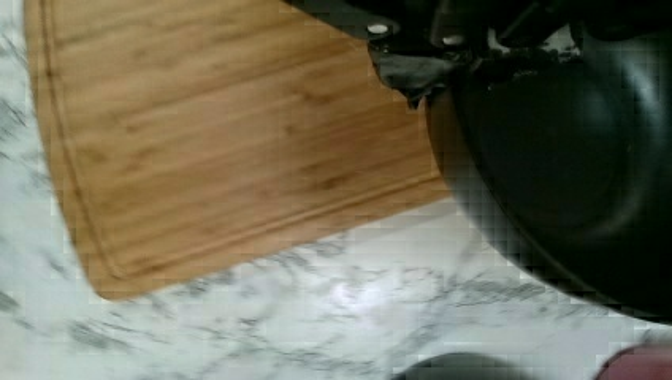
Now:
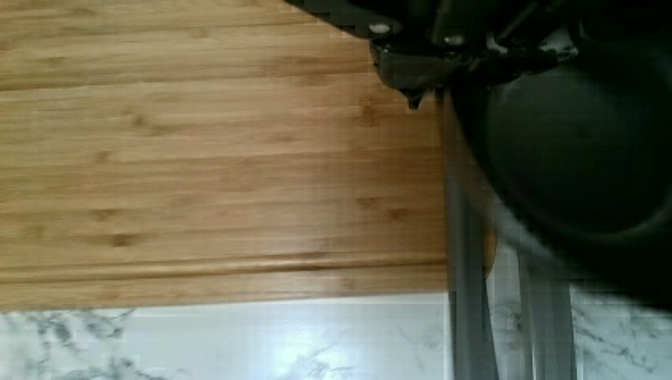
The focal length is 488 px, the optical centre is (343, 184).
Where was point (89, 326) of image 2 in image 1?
[319, 253]
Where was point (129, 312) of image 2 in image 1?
[344, 235]
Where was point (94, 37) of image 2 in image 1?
[242, 37]
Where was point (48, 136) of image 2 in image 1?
[239, 124]
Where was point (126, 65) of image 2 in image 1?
[277, 54]
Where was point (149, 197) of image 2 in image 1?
[336, 148]
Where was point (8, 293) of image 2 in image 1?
[256, 245]
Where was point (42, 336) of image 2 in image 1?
[287, 270]
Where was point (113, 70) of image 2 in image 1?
[269, 60]
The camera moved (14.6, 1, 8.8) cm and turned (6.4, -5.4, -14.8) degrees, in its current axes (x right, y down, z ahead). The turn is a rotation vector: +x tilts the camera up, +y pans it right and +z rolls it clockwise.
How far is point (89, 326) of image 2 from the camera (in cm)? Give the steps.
Match in image 1: (319, 253)
Lens distortion: small
With the camera's turn undone = (319, 253) rotated by (-6.4, 5.4, 14.8) degrees = (340, 306)
Parallax in x = 340 - 89 = 251 px
Pixels from centre = 340 - 343 = -3 px
Depth = (focal length * move right - pixels from centre * move ahead) / parallax = (488 * 14.6 - (-3) * 8.8) / 251 = (7124.8 - (-26.4)) / 251 = 7151.2 / 251 = 28.5 cm
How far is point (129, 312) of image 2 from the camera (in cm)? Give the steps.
Match in image 1: (344, 235)
Lens distortion: small
With the camera's turn undone = (344, 235) rotated by (-6.4, 5.4, 14.8) degrees = (370, 295)
Parallax in x = 370 - 129 = 241 px
Pixels from centre = 370 - 343 = 27 px
Depth = (focal length * move right - pixels from centre * move ahead) / parallax = (488 * 14.6 - 27 * 8.8) / 241 = (7124.8 - 237.6) / 241 = 6887.2 / 241 = 28.6 cm
